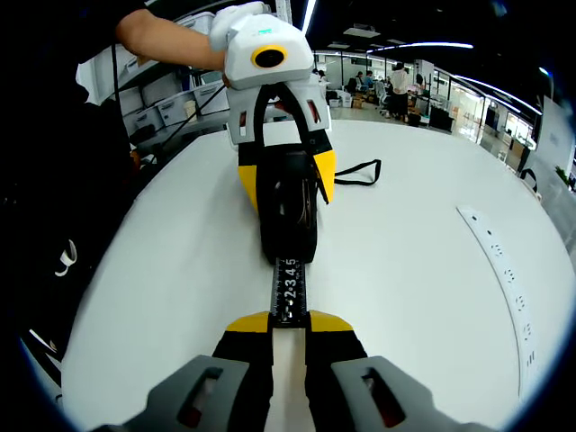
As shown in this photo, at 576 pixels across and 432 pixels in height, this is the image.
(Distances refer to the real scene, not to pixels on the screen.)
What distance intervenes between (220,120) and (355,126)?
0.837 metres

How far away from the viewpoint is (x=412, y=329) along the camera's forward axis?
4.22 inches

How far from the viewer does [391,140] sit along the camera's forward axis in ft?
1.267

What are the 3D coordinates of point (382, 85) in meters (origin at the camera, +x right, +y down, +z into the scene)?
(2.212, -3.312, 3.378)

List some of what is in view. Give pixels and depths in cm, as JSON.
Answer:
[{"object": "blade", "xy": [286, 289], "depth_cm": 12.7}]

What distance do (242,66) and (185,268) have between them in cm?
19.7

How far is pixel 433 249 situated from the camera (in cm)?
15.8

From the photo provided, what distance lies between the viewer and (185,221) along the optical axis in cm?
22.0

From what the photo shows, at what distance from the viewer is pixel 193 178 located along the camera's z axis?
1.008 feet

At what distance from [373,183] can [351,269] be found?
0.141 metres

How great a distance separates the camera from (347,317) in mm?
125

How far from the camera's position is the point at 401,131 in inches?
17.86

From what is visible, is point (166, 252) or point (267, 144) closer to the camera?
point (166, 252)

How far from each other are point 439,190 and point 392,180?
0.086 meters

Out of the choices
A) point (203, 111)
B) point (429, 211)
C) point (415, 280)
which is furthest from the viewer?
point (203, 111)

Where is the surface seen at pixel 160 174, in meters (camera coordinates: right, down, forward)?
(-0.302, -0.110, 0.355)

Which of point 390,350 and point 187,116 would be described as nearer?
point 390,350

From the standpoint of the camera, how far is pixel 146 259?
17.6 cm
